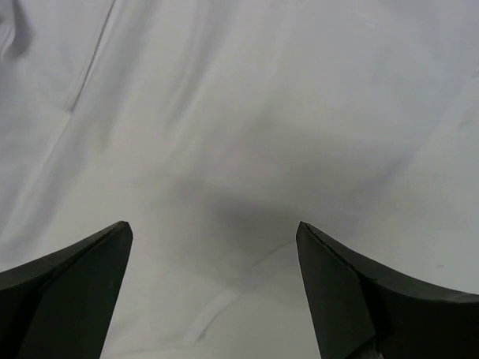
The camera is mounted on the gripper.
approach-axis distance from the gripper tips to the fabric at (223, 122): 118 millimeters
lateral move to align with the fabric at (223, 122): Right: 3 millimeters
